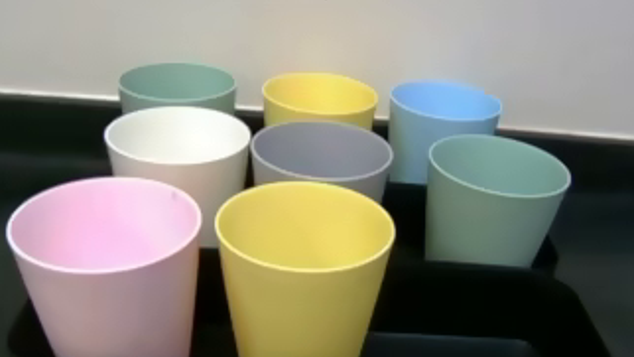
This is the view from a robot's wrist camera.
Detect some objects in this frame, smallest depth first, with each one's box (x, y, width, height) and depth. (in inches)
- green cup: [425, 134, 146, 134], 12.5 in
- white cup: [104, 107, 148, 140], 14.2 in
- gray cup: [250, 120, 144, 81], 14.3 in
- black tray: [382, 181, 177, 93], 16.0 in
- yellow cup: [264, 73, 114, 57], 16.2 in
- green cup: [118, 63, 118, 51], 17.3 in
- blue cup: [390, 81, 112, 102], 17.5 in

